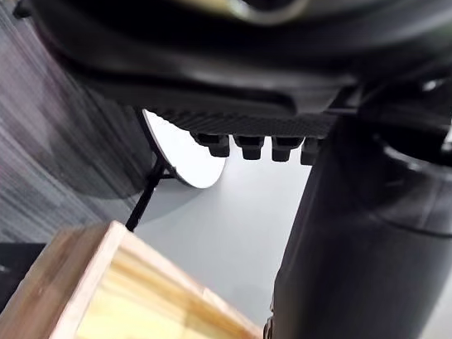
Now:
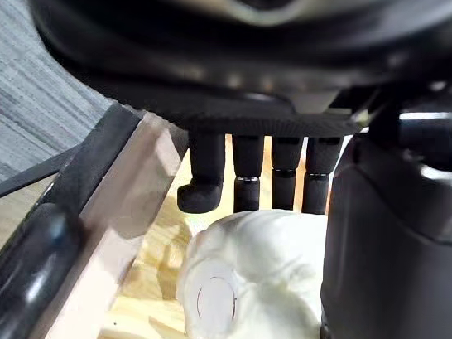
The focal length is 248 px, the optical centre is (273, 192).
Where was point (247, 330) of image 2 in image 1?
out of view
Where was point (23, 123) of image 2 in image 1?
out of view
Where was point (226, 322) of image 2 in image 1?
out of view
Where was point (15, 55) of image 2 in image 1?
out of view
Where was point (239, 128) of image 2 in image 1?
on the gripper
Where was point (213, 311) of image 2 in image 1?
out of view
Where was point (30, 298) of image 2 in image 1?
out of view
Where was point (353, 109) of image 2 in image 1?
on the gripper
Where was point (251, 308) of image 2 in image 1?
out of view
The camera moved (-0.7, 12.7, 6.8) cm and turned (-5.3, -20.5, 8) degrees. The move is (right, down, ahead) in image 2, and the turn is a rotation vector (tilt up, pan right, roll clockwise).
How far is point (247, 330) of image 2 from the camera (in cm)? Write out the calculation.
Match in image 1: out of view, so can't triangulate
Estimated depth ≈ 9.1 cm
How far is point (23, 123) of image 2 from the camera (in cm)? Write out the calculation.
Match in image 1: out of view, so can't triangulate
Estimated depth ≈ 62.4 cm
